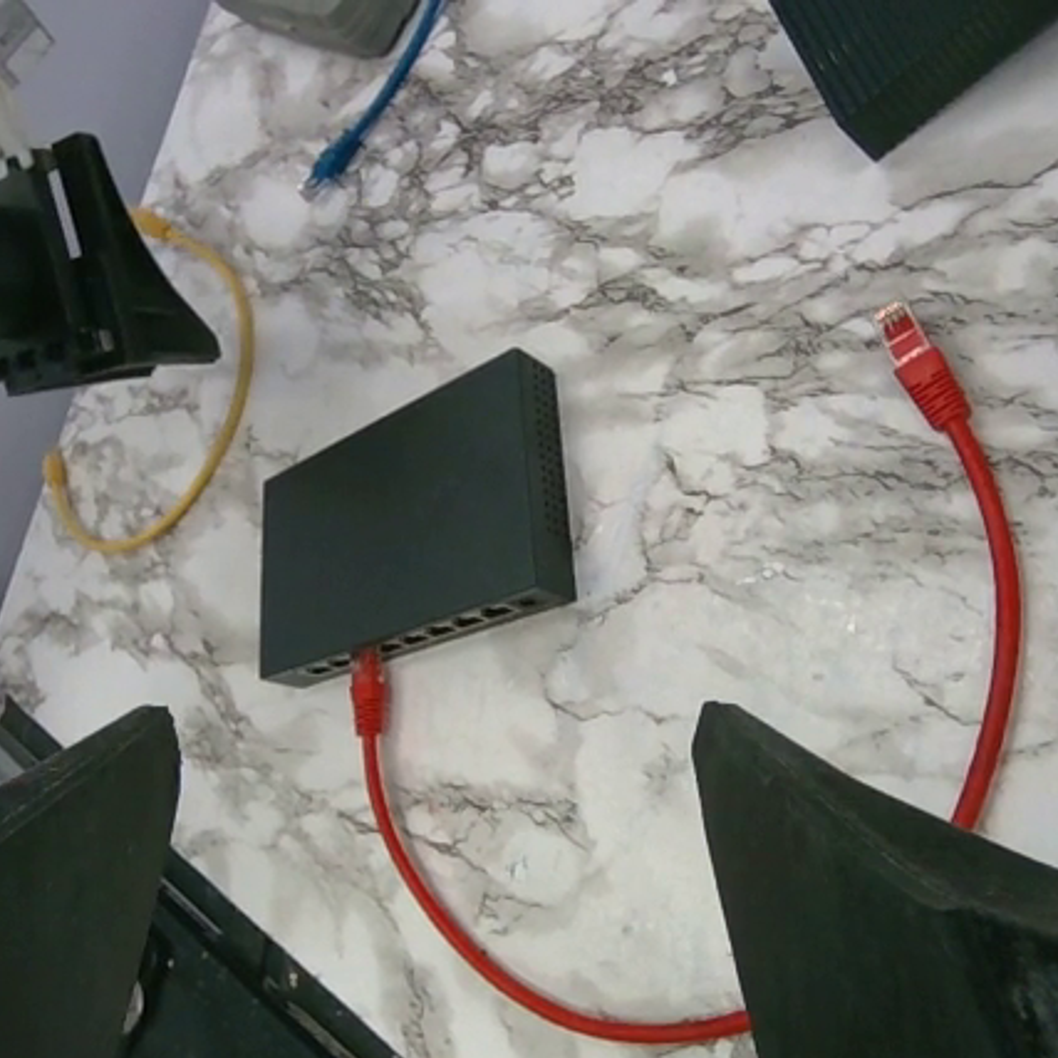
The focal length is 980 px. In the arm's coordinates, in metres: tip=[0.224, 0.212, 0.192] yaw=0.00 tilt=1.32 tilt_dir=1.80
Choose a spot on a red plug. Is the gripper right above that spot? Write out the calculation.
Red plug: pixel (370, 690)
Where the gripper would land: (870, 829)
Gap right in the picture ~ -0.189 m
Gap up in the picture ~ 0.072 m
Picture right, in the arm's axes = (cos(yaw), sin(yaw)) = (cos(0.00), sin(0.00)) = (1.000, 0.000)
Picture up, in the arm's axes = (-sin(yaw), cos(yaw)) = (0.000, 1.000)
Move = gap right * picture right + gap up * picture up = -0.189 * (1.000, 0.000) + 0.072 * (0.000, 1.000) = (-0.189, 0.072) m
Goal = tip + move = (0.224, 0.212) + (-0.189, 0.072) = (0.035, 0.284) m
Length of the move = sqrt((-0.189)**2 + 0.072**2) = 0.202 m
Lined up (within 0.02 m)? 0.202 >= 0.02, so no
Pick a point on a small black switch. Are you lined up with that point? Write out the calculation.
Small black switch: pixel (419, 516)
Where the gripper would land: (870, 829)
Gap right in the picture ~ -0.149 m
Gap up in the picture ~ 0.134 m
Picture right, in the arm's axes = (cos(yaw), sin(yaw)) = (cos(0.00), sin(0.00)) = (1.000, 0.000)
Picture up, in the arm's axes = (-sin(yaw), cos(yaw)) = (0.000, 1.000)
Move = gap right * picture right + gap up * picture up = -0.149 * (1.000, 0.000) + 0.134 * (0.000, 1.000) = (-0.149, 0.134) m
Goal = tip + move = (0.224, 0.212) + (-0.149, 0.134) = (0.075, 0.346) m
Length of the move = sqrt((-0.149)**2 + 0.134**2) = 0.200 m
Lined up (within 0.02 m)? 0.200 >= 0.02, so no
